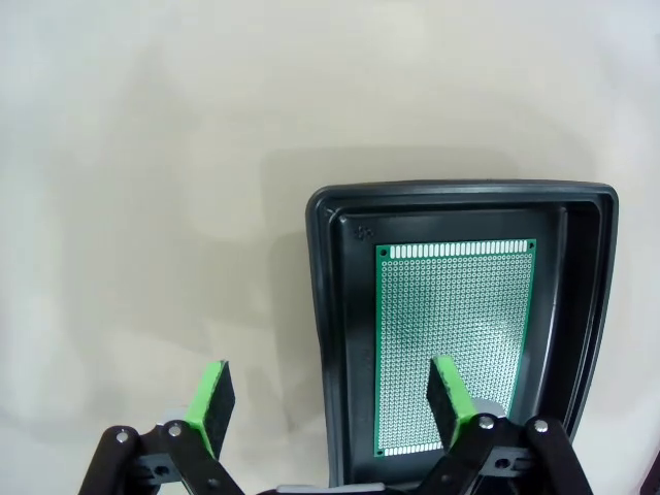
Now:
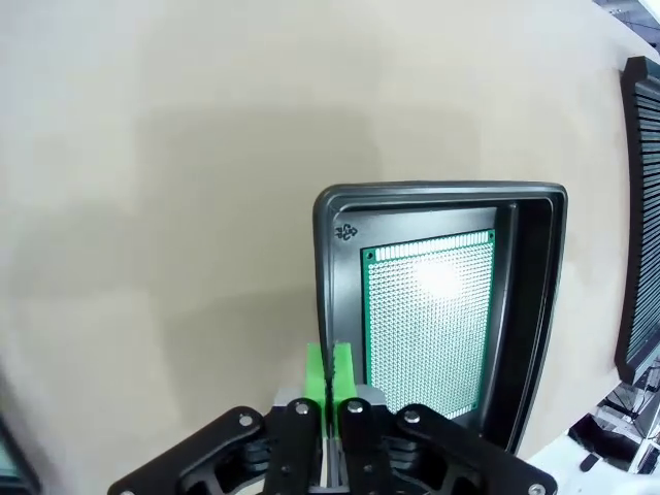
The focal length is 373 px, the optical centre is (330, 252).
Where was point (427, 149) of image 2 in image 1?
[169, 201]
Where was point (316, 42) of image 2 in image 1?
[38, 86]
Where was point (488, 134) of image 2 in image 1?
[307, 162]
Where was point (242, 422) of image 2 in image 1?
on the gripper
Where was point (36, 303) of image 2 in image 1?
out of view
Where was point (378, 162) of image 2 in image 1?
[99, 226]
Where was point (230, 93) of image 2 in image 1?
out of view
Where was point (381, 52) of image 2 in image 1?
[105, 70]
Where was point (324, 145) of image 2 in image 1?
[43, 210]
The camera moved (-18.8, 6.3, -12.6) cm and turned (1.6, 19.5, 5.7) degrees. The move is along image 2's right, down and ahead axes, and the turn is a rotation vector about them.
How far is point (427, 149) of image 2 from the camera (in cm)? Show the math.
Match in image 1: (169, 201)
Lens distortion: too large to triangulate
Depth by eye ≈ 24.8 cm
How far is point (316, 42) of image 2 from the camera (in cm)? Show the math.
Match in image 1: (38, 86)
Lens distortion: too large to triangulate
Depth by eye ≈ 20.4 cm
